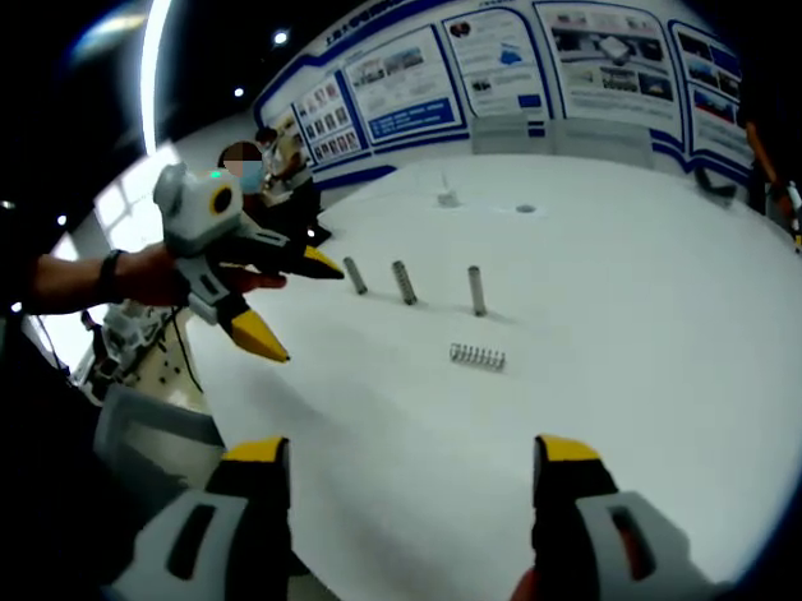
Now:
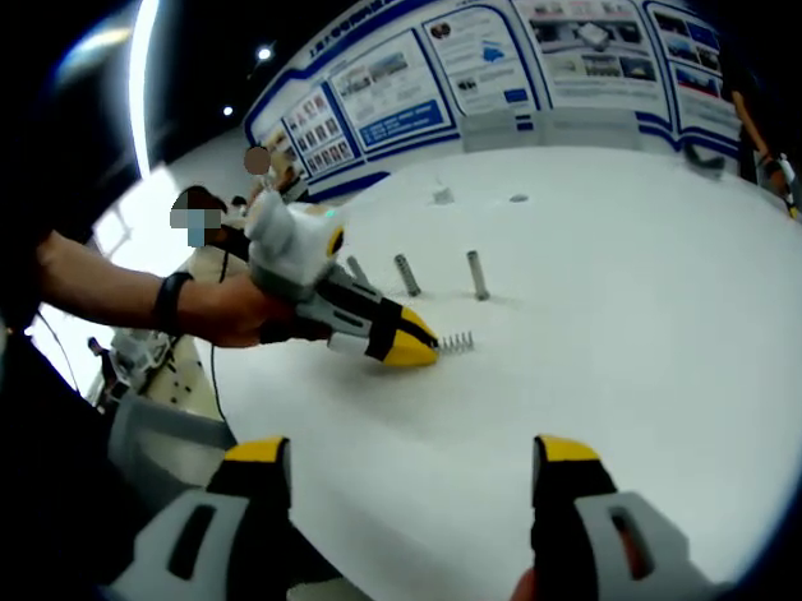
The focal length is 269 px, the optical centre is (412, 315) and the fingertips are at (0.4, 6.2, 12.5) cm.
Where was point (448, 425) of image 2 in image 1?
[444, 434]
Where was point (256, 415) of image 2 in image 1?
[243, 411]
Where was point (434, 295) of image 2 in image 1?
[431, 305]
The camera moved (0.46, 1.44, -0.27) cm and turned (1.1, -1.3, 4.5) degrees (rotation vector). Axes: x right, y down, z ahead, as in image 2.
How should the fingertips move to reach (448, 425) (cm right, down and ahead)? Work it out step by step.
Same point in image 1: (444, 434)
Lens distortion: too large to triangulate
Estimated depth ≈ 20.0 cm
Right of the camera ≈ 2.9 cm
Down from the camera ≈ 8.8 cm
Offset = (right, down, depth) - fingertips = (2.9, 8.8, 20.0) - (0.4, 6.2, 12.5) = (2.5, 2.6, 7.5) cm
Between the fingers? no
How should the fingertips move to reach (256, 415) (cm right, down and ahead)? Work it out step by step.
Same point in image 1: (243, 411)
Lens distortion: too large to triangulate
Estimated depth ≈ 28.0 cm
Right of the camera ≈ -19.8 cm
Down from the camera ≈ 12.6 cm
Offset = (right, down, depth) - fingertips = (-19.8, 12.6, 28.0) - (0.4, 6.2, 12.5) = (-20.2, 6.4, 15.5) cm
Between the fingers? no
